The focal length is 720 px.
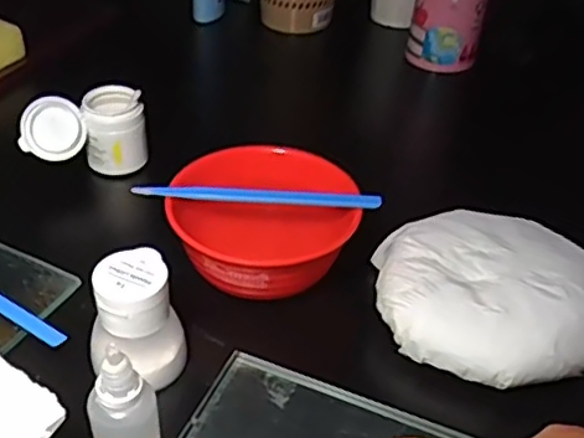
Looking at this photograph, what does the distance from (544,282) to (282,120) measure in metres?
0.498

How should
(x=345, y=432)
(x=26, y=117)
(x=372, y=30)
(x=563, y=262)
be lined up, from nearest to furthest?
(x=345, y=432) → (x=563, y=262) → (x=26, y=117) → (x=372, y=30)

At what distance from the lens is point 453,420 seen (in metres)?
0.398

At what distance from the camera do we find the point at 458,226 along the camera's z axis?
1.392ft

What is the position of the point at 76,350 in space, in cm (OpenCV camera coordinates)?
(-11.7, 7.1, 37.6)

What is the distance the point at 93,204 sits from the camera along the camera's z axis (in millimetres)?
523

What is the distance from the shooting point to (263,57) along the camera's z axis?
0.767 metres

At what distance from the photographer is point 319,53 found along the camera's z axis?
0.764 m

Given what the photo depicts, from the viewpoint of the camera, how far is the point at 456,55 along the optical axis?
652 mm

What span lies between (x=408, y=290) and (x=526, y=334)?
62mm

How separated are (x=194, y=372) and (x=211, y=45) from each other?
1.544 ft

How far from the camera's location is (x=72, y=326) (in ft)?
1.270

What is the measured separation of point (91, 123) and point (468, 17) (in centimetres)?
33.6

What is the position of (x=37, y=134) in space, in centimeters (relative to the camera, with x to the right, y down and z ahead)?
(-17.5, -5.8, 48.7)

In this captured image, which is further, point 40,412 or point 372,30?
point 372,30

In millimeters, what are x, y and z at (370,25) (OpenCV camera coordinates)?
(75, -191, 745)

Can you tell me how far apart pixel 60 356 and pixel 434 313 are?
0.200 m

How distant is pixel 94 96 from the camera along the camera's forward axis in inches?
20.25

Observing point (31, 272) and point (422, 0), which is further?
point (422, 0)

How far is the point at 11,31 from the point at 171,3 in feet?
0.915

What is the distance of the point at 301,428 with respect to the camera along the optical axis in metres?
0.348

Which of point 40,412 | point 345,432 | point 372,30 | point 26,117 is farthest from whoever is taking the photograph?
point 372,30

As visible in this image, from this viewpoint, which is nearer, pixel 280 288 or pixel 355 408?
pixel 355 408
